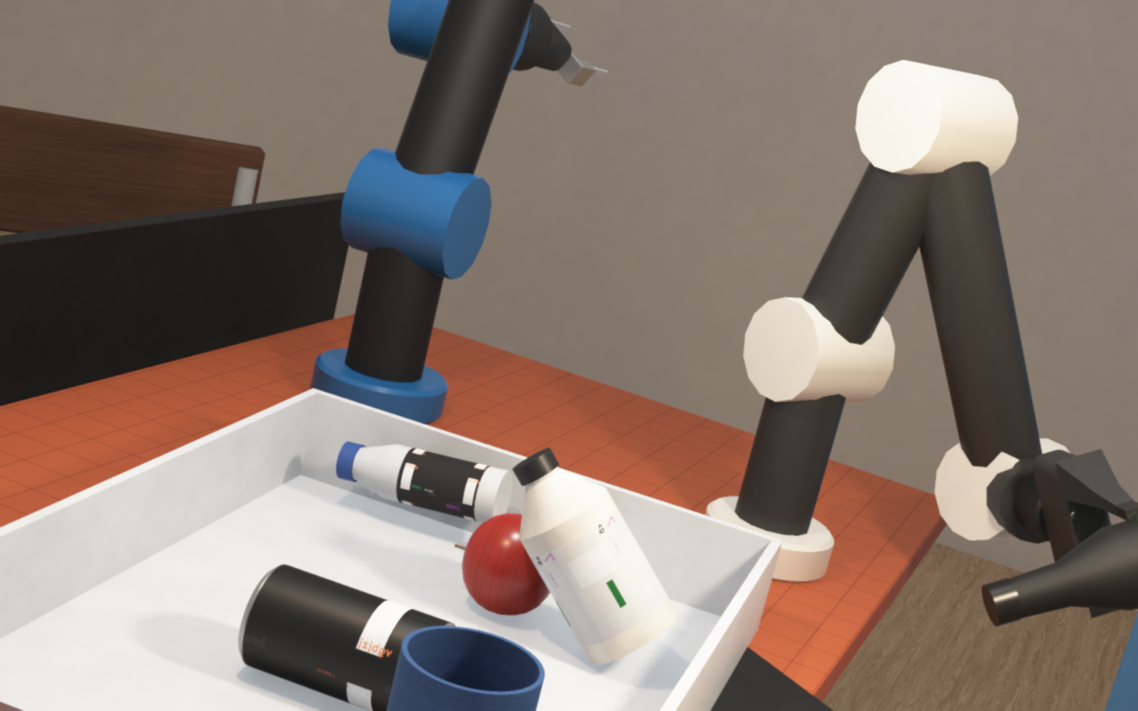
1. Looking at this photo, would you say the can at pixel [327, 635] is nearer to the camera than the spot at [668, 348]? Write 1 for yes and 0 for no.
1
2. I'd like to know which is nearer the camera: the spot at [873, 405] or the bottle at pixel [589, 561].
the bottle at pixel [589, 561]
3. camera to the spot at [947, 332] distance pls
about 4.7 ft
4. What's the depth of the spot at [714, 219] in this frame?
about 14.3 ft
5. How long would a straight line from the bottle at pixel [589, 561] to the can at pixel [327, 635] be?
about 0.7 ft
